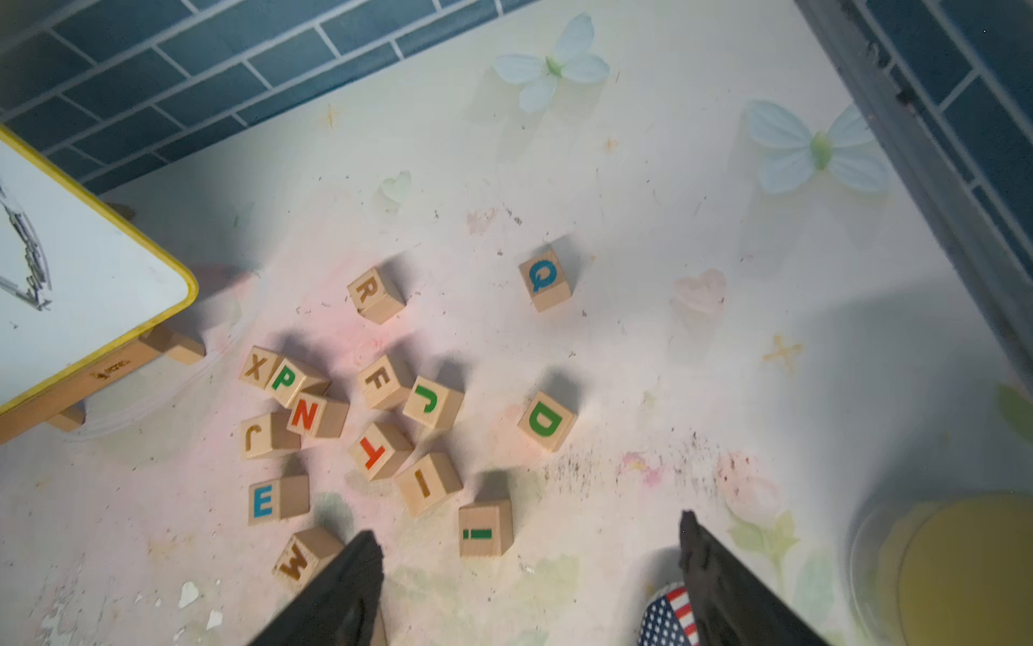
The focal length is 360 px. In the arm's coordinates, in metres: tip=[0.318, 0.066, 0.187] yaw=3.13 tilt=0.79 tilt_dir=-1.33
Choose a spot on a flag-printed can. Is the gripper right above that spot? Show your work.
Flag-printed can: pixel (668, 612)
Spot straight below the gripper: (583, 485)
Gap right in the picture ≈ 0.048 m
Gap up in the picture ≈ -0.060 m
Picture right, in the arm's axes = (cos(yaw), sin(yaw)) = (cos(3.13), sin(3.13)) = (-1.000, 0.012)
Picture up, in the arm's axes = (-sin(yaw), cos(yaw)) = (-0.012, -1.000)
Move = gap right · picture right + gap up · picture up = 0.048 · (-1.000, 0.012) + (-0.060) · (-0.012, -1.000) = (-0.047, 0.061) m
Target = tip + move = (0.318, 0.066) + (-0.047, 0.061) = (0.271, 0.127) m
Length of the move = √((-0.047)² + 0.061²) = 0.077 m
Lined up (within 0.02 m)? 0.077 ≥ 0.02, so no
